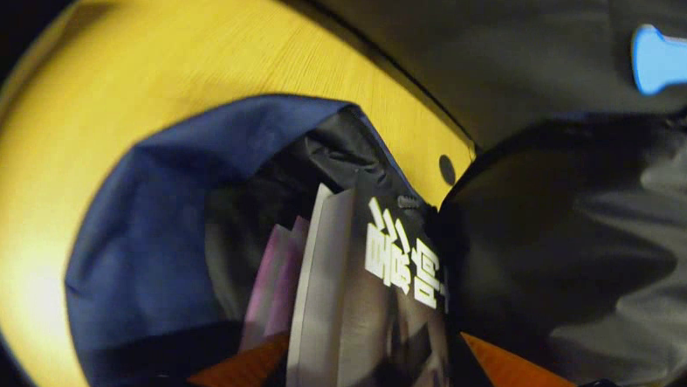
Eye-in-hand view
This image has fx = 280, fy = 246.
between the spot at pixel <445, 124> and the spot at pixel <522, 62> which is further from camera
It's the spot at pixel <445, 124>.
How far is it from the spot at pixel <449, 41> over to the spot at pixel <480, 372>?
33 centimetres
What's farther from the viewpoint: the spot at pixel <410, 24> or the spot at pixel <480, 372>?
It would be the spot at pixel <410, 24>.
How far away does the spot at pixel <504, 77> sit from the point where this was shot?
It's about 28 centimetres away.
The spot at pixel <449, 41> — depth?
Around 25 centimetres.
How far is it from the spot at pixel <410, 24> over to the spot at pixel <522, 62>?
14 centimetres
How far does the spot at pixel <504, 77> sit from the spot at pixel <432, 32>?
roughly 11 centimetres
Quick one: depth of the spot at pixel <432, 32>?
Looks like 25 centimetres.
